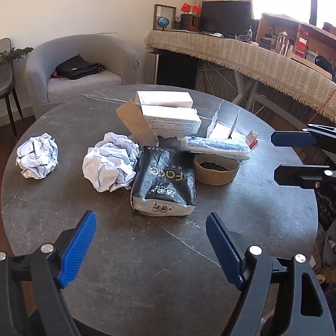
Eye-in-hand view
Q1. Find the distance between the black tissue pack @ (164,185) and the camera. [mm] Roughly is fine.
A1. 149

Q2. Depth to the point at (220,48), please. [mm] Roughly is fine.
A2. 834

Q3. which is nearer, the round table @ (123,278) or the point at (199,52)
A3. round table @ (123,278)

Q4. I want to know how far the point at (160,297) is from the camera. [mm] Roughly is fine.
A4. 100

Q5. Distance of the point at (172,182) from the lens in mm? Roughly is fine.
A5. 153

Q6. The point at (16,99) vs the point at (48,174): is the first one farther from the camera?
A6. Yes.

